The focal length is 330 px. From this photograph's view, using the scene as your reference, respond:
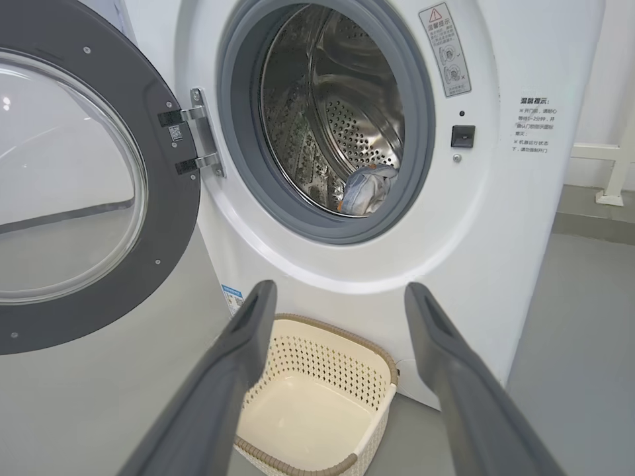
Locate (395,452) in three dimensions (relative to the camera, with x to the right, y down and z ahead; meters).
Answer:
(0.124, 0.336, 0.491)

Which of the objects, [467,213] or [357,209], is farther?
[357,209]

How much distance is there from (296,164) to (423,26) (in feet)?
1.208

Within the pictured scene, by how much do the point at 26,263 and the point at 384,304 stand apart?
48.3 centimetres

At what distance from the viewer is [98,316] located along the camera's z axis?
0.496 meters

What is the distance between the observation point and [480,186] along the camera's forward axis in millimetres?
333

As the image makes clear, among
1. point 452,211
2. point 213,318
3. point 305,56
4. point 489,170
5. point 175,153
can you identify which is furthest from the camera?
point 213,318

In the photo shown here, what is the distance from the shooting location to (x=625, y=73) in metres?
0.786

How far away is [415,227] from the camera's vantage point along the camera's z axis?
1.333ft

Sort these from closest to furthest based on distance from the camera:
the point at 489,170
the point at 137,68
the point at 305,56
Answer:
the point at 489,170
the point at 137,68
the point at 305,56

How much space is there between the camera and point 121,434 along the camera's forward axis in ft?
1.925

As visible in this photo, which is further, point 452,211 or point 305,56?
point 305,56

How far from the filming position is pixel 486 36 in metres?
0.268

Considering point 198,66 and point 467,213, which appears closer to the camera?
point 467,213

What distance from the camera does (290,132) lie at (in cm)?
66.8

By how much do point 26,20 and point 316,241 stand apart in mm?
445

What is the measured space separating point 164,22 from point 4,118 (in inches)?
9.10

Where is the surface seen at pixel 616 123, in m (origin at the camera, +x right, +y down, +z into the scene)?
(0.847, -0.323, 0.841)

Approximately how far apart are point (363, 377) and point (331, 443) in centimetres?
11.7

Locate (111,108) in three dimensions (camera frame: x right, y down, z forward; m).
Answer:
(-0.265, -0.168, 0.420)

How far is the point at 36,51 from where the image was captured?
362 mm

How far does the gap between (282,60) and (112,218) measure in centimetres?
38.0

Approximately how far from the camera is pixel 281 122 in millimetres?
639
